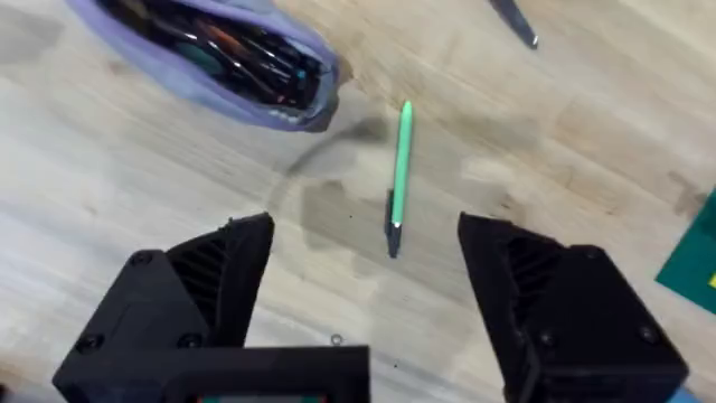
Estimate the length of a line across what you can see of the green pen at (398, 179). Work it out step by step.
Physical span ~ 14.4 cm
Edges: (390, 254), (407, 100)
Apparent span = sqrt((407 - 390)**2 + (254 - 100)**2) = 155 px
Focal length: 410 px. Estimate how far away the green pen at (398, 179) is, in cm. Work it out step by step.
Distance from the camera = focal length * physical span / apparent span = 410 * 14.4 / 155 = 38.1 cm
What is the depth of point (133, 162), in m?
0.373
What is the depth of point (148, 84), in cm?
36.4
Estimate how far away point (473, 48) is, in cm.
37.3
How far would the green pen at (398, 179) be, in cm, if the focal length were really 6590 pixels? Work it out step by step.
Distance from the camera = focal length * physical span / apparent span = 6590 * 14.4 / 155 = 612.2 cm
